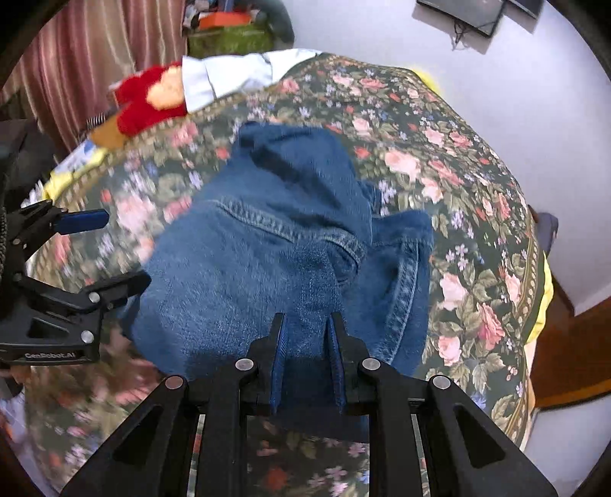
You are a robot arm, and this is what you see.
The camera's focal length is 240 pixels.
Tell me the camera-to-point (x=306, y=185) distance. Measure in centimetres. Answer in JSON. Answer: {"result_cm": 17}
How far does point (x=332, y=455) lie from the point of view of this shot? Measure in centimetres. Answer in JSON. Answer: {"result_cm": 14}
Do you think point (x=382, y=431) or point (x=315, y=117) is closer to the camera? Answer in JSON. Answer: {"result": "point (x=382, y=431)"}
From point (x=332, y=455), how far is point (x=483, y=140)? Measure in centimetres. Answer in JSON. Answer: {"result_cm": 71}
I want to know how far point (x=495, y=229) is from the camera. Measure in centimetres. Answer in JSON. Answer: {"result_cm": 30}
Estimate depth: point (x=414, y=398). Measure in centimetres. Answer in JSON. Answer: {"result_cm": 6}
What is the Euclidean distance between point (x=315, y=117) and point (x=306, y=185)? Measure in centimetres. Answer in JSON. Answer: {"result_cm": 32}
